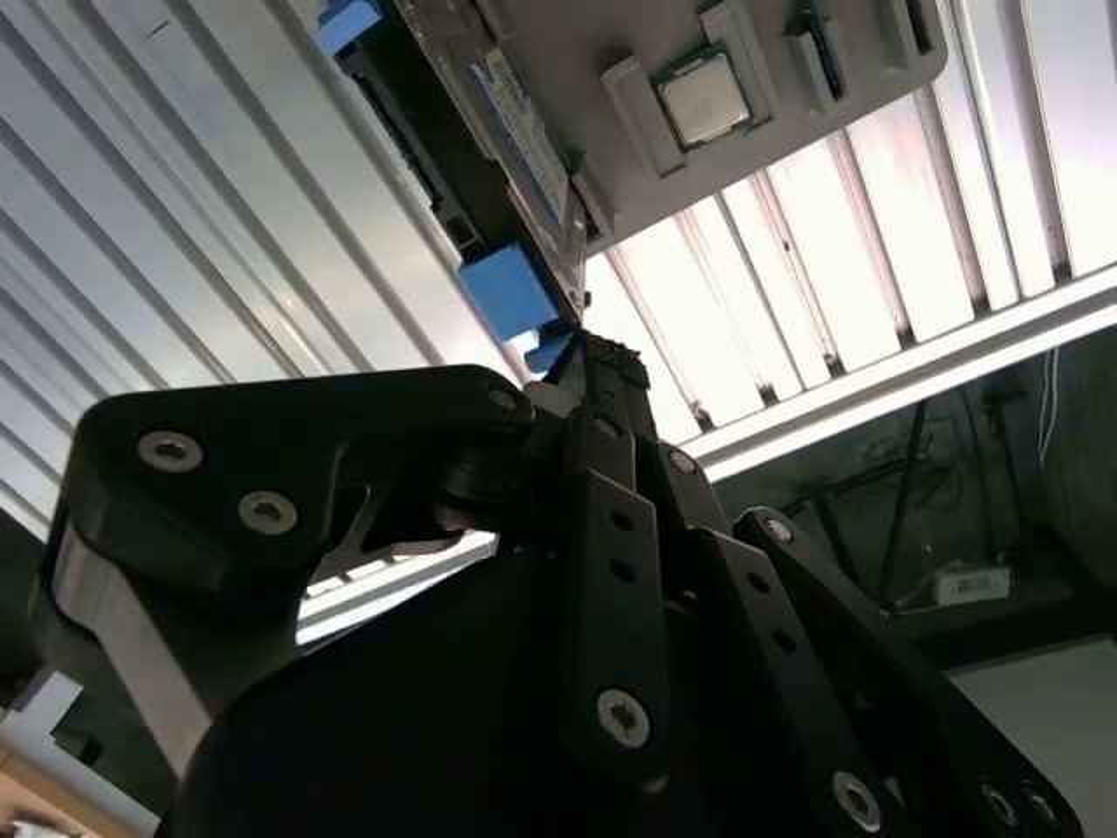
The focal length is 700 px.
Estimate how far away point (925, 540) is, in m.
1.511
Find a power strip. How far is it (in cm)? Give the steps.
Location: (960, 585)
Opposite edges: (934, 586), (1009, 586)
Size in pixels = 1009 - 934 = 75 px
Real size ≈ 17.3 cm
Distance from the camera = focal length × real size / size in pixels = 700 × 17.3 / 75 = 161.5 cm
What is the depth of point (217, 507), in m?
0.074
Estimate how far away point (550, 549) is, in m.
0.095
